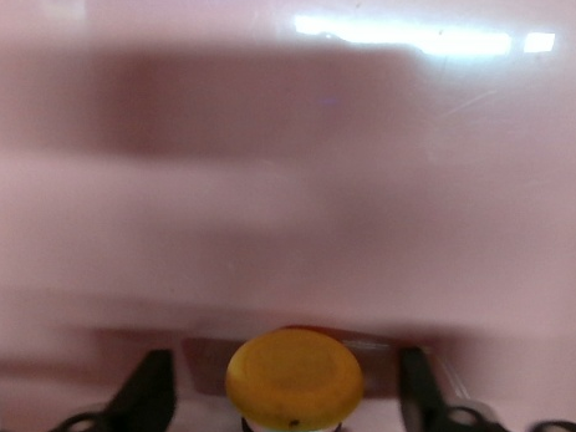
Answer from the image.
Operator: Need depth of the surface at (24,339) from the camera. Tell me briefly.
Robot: 17 cm, roughly.
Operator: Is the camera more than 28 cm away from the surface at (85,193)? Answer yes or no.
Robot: No
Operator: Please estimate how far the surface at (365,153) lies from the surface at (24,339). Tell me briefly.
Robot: Looks like 13 cm.
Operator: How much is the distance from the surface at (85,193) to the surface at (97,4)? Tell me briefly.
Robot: About 5 cm.
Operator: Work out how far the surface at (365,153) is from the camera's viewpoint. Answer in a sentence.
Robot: It's roughly 14 cm from the lens.
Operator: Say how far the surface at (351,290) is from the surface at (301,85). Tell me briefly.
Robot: Roughly 6 cm in a straight line.
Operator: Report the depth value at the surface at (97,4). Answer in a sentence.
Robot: Its depth is about 13 cm.
